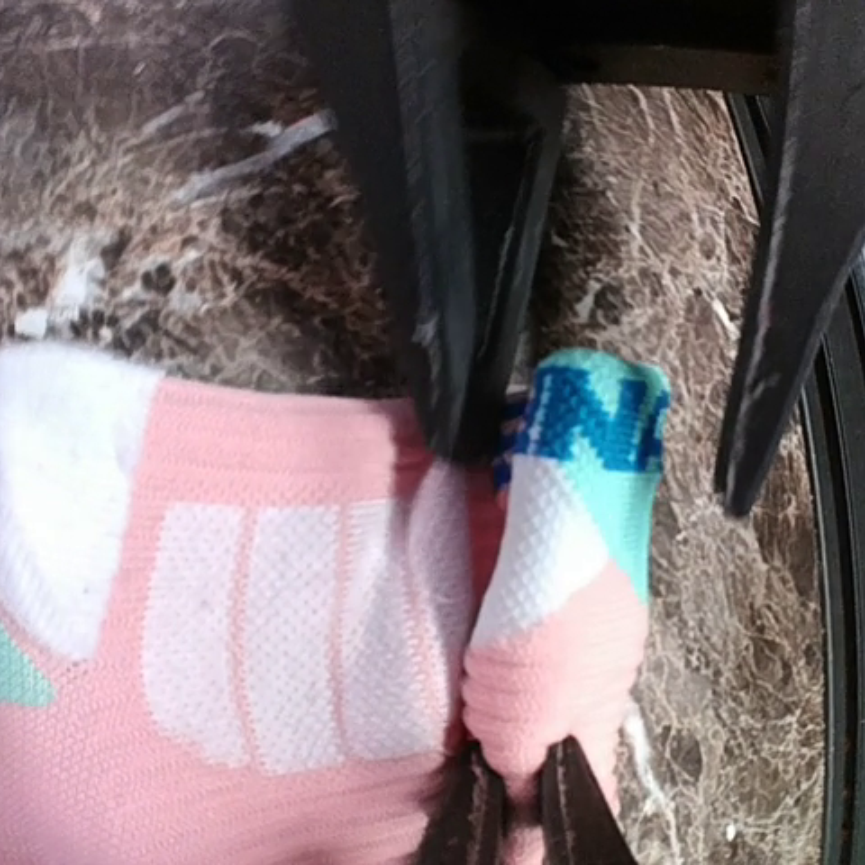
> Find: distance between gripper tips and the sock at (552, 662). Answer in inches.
1.1 inches from the fingertips.
